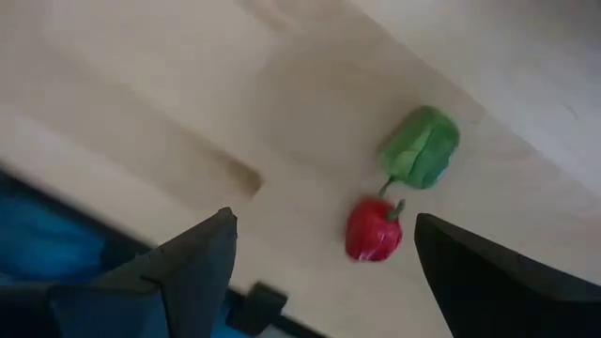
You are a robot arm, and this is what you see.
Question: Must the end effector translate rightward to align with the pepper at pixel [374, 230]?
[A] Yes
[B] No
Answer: [A] Yes

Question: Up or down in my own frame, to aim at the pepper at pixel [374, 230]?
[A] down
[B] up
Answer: [A] down

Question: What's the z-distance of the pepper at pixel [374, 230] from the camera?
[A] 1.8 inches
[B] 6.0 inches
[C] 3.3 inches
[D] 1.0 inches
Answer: [B] 6.0 inches

